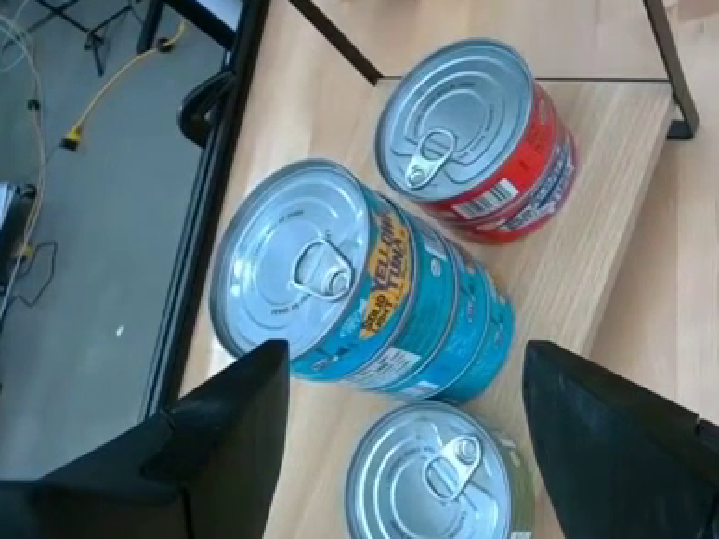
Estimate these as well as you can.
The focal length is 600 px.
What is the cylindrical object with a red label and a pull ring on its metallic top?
It is a food can with a pull-tab lid.
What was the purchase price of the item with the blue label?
The purchase price cannot be determined from the photograph.
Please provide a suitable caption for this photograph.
A gripper is positioned above several pull-tab cans on a light wooden surface.
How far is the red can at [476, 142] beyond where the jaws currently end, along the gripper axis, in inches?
Approximately 7.1 inches
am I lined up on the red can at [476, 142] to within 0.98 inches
No
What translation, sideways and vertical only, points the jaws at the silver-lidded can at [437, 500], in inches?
1.2 inches right and 5.0 inches down
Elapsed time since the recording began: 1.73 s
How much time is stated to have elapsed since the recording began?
The stated elapsed time is 1.73 s.
